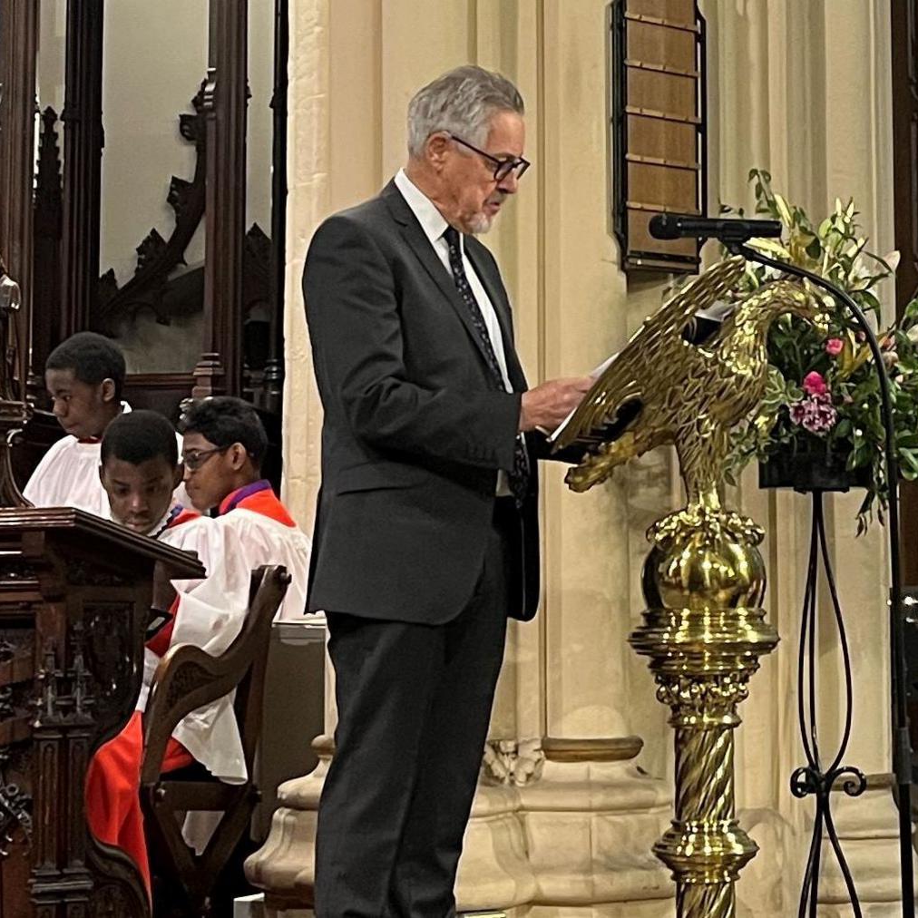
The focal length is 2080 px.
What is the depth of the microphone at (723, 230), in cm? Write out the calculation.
Edge pixels: (647, 225), (781, 233)
Real size across the line of sight ≈ 24.1 cm
Size in pixels = √((781 - 647)² + (233 - 225)²) = 134 px
Depth = focal length × real size / size in pixels = 2080 × 24.1 / 134 = 374.1 cm
